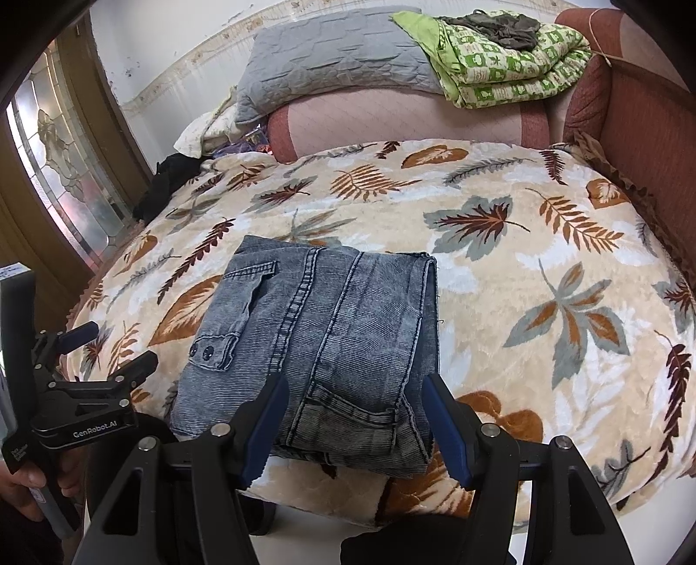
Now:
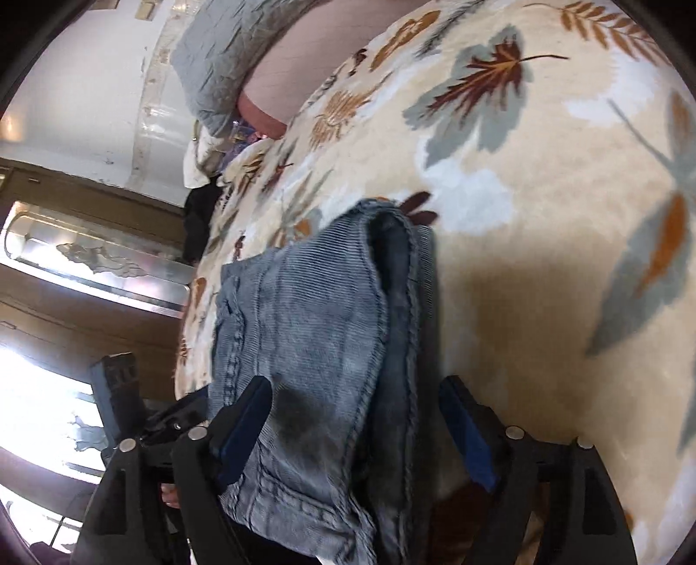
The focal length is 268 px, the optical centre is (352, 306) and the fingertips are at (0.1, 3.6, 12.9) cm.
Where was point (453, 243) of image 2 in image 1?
[443, 293]
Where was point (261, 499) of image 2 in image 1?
[312, 406]
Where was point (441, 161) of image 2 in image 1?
[443, 253]
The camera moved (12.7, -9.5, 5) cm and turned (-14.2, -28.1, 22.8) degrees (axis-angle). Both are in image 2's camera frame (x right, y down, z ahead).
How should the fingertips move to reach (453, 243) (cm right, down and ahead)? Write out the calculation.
In image 1: (443, 293)
Lens distortion: small
Without the rotation = (443, 293) rotated by (14.2, 28.1, -22.8) degrees = (613, 120)
Disparity in x = 613 - 453 = 160 px
Pixels from centre = 613 - 352 = 261 px
Depth = (focal length × move right - pixels from centre × move ahead) / disparity = (268 × 12.7 - 261 × 5) / 160 = (3403.6 - 1305) / 160 = 2098.6 / 160 = 13.1 cm
Right of the camera ≈ 5.3 cm
Down from the camera ≈ -3.3 cm
Offset = (right, down, depth) - fingertips = (5.3, -3.3, 13.1) - (0.1, 3.6, 12.9) = (5.2, -6.9, 0.2) cm
Between the fingers? no
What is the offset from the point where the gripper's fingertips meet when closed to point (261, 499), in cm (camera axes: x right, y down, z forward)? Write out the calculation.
In image 1: (312, 406)
Lens distortion: too large to triangulate
Depth ≈ 11.7 cm
Right of the camera ≈ -5.2 cm
Down from the camera ≈ 11.1 cm
Offset = (right, down, depth) - fingertips = (-5.2, 11.1, 11.7) - (0.1, 3.6, 12.9) = (-5.3, 7.5, -1.2) cm
Between the fingers? no
